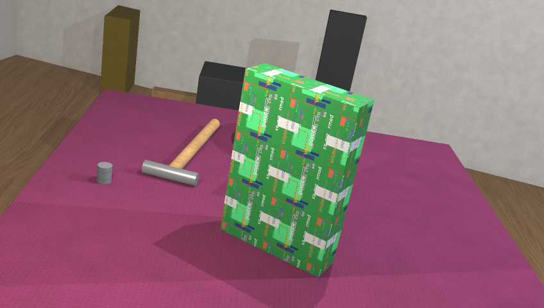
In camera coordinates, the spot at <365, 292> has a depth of 969 millimetres.
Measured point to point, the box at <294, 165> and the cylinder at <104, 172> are 393 millimetres apart.
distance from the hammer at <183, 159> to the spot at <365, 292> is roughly 477 millimetres
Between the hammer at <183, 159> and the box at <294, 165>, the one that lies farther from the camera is the hammer.
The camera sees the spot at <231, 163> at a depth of 1011 millimetres.
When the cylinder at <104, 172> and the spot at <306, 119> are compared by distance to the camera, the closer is the spot at <306, 119>.
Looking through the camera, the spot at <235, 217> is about 1038 millimetres away.
